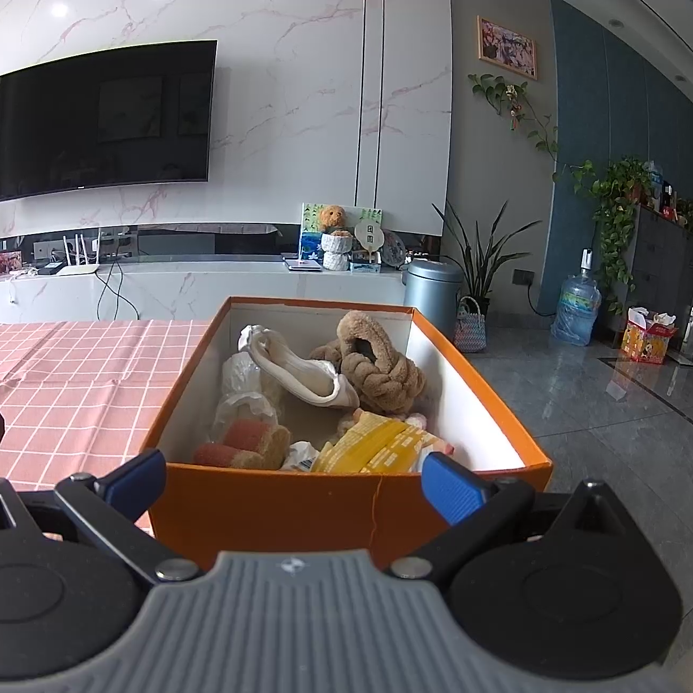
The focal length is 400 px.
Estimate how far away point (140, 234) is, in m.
1.774
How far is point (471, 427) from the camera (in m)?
0.284
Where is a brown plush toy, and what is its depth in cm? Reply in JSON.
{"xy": [332, 215], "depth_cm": 175.0}
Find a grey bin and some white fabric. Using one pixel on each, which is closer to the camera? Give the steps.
Grey bin: at (433, 284), depth: about 154.9 cm
White fabric: at (312, 381), depth: about 34.1 cm
Depths: 34.1 < 154.9
Answer: white fabric
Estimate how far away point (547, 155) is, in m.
1.805
